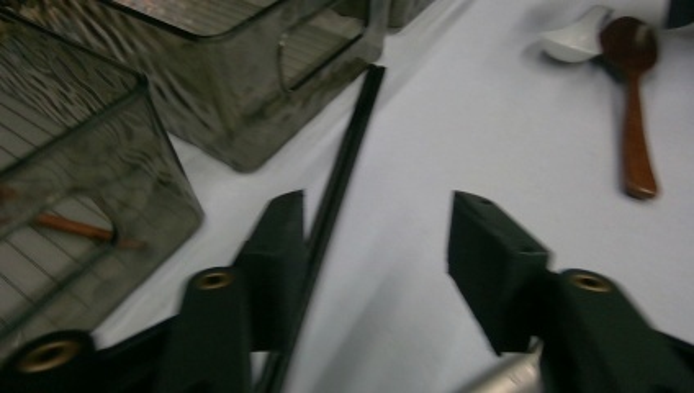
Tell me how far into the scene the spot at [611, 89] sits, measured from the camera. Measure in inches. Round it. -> 10 inches
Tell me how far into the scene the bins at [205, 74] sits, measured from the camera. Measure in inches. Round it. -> 6 inches
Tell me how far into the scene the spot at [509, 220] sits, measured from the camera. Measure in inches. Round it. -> 3 inches
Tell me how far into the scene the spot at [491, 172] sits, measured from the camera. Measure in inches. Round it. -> 8 inches
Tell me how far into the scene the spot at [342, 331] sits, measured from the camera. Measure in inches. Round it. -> 6 inches
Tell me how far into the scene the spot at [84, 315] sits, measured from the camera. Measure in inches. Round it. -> 5 inches
